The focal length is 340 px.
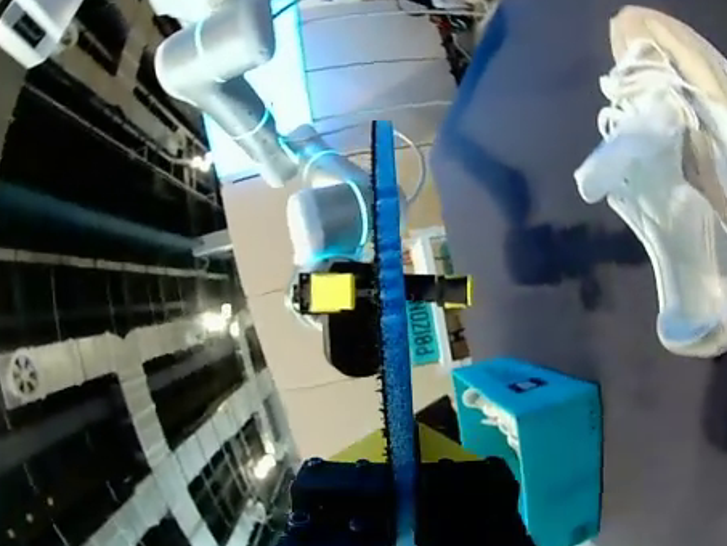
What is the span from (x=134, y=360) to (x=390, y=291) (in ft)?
16.898

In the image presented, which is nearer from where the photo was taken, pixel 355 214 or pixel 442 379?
pixel 355 214

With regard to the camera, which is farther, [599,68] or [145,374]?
[145,374]

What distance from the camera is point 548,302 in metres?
0.498

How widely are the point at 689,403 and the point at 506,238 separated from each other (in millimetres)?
468

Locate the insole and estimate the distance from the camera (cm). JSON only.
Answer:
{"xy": [389, 305], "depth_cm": 8.4}

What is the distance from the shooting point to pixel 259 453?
6.230 m

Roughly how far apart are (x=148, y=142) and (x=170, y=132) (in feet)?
1.698

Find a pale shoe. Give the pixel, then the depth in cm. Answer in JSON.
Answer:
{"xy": [694, 198], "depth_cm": 13.8}

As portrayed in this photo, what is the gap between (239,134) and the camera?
585mm

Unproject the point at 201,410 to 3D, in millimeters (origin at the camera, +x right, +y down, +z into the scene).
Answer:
(-2864, 2267, 5028)

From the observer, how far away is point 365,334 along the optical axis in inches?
12.65

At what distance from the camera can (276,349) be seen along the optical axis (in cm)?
239.3

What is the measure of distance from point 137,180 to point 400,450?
6046 millimetres

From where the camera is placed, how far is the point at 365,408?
2.483 m

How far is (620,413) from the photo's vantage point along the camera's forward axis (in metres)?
0.320

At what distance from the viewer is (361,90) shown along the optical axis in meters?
2.230

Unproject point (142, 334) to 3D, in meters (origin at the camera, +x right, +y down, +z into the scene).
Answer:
(-3.305, 0.826, 4.177)

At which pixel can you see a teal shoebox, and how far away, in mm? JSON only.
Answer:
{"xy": [541, 450], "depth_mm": 359}

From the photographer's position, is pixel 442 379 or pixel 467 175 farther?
pixel 442 379
